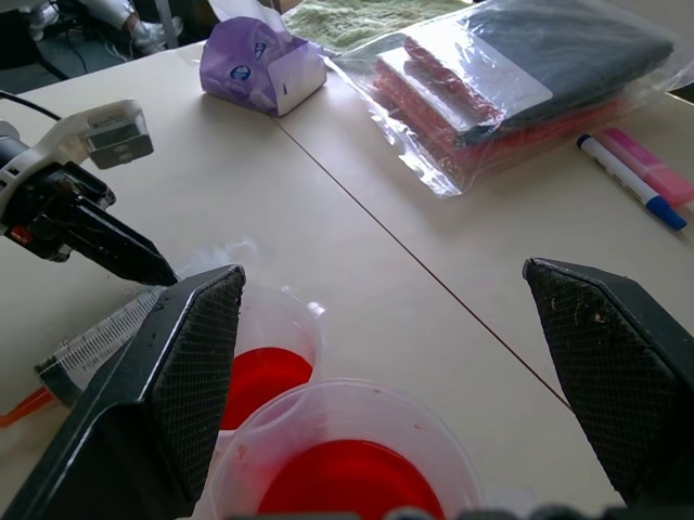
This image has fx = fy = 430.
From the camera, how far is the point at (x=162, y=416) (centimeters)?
6.1
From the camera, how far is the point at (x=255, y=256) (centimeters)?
35.1
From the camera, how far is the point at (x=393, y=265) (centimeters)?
34.3
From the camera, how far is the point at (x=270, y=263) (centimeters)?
34.5
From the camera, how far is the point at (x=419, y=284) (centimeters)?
33.0
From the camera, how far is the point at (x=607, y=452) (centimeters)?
7.2
